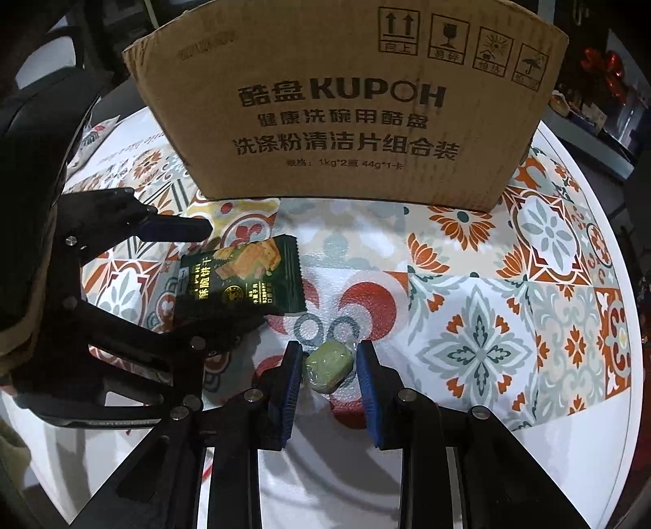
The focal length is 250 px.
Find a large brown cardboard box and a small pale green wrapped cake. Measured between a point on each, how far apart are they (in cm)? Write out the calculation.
Large brown cardboard box: pixel (350, 110), depth ≈ 10.5 cm
Small pale green wrapped cake: pixel (330, 364), depth ≈ 11.8 cm
Gap across the image ≈ 12.7 cm
Depth gap = 11.8 − 10.5 = 1.3 cm
Straight-line distance = √(gap across the image² + depth gap²) = √(12.7² + 1.3²) = 12.8 cm
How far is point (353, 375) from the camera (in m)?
0.125
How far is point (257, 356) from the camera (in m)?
0.134
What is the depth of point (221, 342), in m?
0.113
